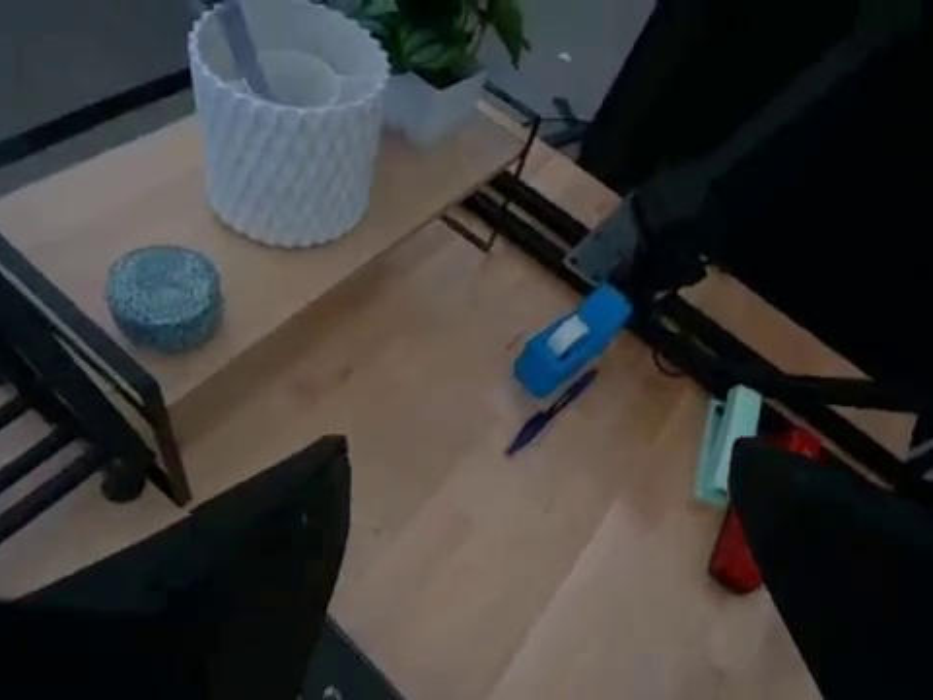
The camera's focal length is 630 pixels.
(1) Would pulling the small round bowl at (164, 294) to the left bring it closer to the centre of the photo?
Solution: No.
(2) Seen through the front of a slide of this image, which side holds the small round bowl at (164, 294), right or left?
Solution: Left.
